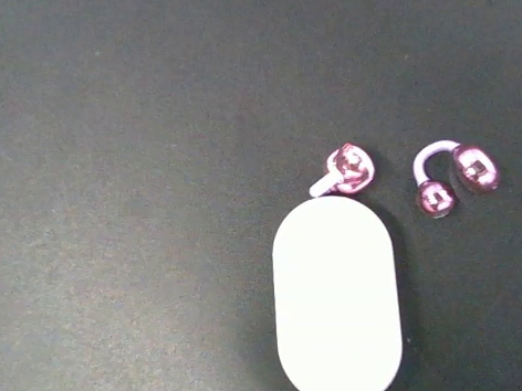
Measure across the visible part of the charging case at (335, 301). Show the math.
True size ≈ 4.1 cm
Endpoints: (276, 307), (397, 296)
Size in pixels = √((397 - 276)² + (307 - 296)²) = 121 px
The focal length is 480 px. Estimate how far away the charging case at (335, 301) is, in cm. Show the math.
Distance = focal length × true size / size in pixels = 480 × 4.1 / 121 = 16.3 cm
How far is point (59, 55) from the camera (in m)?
0.20
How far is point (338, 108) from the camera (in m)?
0.18
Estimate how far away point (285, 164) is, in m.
0.18
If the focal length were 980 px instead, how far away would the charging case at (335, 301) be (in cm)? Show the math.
Distance = focal length × true size / size in pixels = 980 × 4.1 / 121 = 33.2 cm
